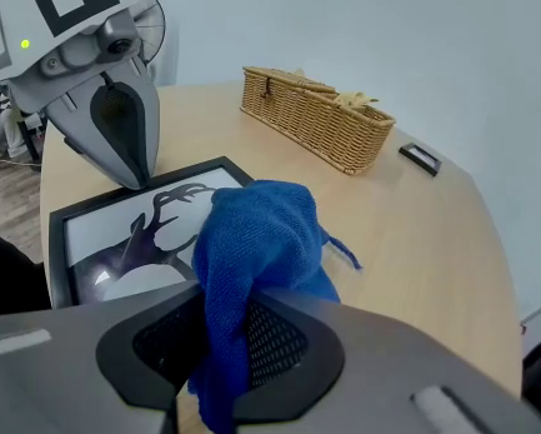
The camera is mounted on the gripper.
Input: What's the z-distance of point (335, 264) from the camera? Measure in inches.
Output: 6.8 inches.
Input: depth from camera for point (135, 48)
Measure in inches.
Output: 3.4 inches.
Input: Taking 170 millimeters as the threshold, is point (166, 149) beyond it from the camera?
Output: Yes.
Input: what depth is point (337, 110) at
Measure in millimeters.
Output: 254 millimeters.
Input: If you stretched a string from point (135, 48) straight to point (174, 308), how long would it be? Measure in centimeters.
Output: 18.1 centimeters.
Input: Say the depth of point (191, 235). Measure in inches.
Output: 5.6 inches.
